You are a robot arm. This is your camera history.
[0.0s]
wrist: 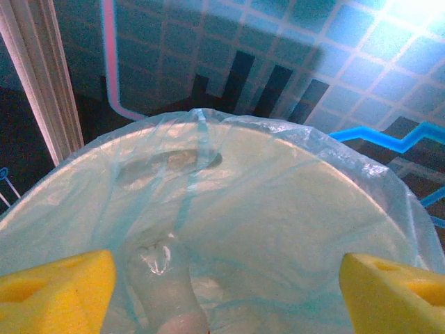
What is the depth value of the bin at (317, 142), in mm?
209
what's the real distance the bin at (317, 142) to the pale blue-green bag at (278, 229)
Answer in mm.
93
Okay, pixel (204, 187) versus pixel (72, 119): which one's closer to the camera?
pixel (204, 187)
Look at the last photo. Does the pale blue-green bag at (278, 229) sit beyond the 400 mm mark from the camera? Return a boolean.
False
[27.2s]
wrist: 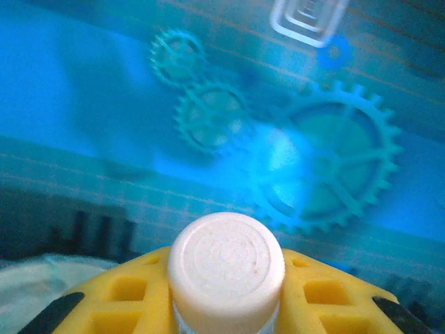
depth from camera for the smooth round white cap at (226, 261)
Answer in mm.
71
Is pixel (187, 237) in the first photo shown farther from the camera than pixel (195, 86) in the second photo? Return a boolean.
False
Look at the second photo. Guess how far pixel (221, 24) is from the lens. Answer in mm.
372
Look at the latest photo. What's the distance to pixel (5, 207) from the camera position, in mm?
451
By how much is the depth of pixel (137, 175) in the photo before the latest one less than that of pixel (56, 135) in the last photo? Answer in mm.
219
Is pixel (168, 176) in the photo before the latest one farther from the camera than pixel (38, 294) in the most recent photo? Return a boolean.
False
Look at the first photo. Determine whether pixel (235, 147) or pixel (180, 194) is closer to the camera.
pixel (235, 147)
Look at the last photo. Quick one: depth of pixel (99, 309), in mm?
57
